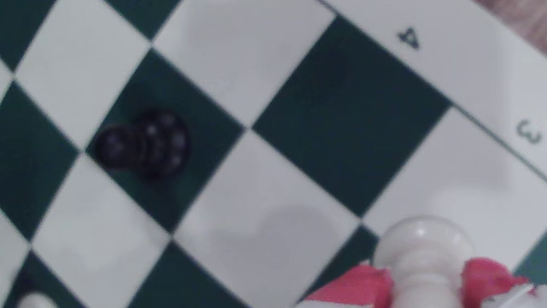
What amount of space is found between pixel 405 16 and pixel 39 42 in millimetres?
112

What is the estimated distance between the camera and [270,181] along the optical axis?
0.573ft

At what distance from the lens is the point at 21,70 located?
19.6cm

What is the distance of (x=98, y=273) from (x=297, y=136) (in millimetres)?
74

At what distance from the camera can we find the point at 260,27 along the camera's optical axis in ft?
0.572

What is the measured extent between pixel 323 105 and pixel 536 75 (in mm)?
53

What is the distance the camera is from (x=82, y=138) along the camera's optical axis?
190 mm

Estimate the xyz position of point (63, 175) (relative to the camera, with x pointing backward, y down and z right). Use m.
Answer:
(-0.193, 0.007, -0.064)

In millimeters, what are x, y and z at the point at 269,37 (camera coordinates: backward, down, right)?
(-174, -30, -1)

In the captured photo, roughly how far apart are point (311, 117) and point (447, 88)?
0.114ft

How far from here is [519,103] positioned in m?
0.157

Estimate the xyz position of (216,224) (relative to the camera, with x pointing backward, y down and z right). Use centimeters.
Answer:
(-17.9, 1.9, -1.6)

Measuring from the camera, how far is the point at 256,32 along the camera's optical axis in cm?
17.5

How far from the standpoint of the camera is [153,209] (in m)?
0.184

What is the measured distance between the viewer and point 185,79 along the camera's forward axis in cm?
18.0

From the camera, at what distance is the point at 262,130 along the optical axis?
0.574 ft

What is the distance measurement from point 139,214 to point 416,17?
0.301 ft
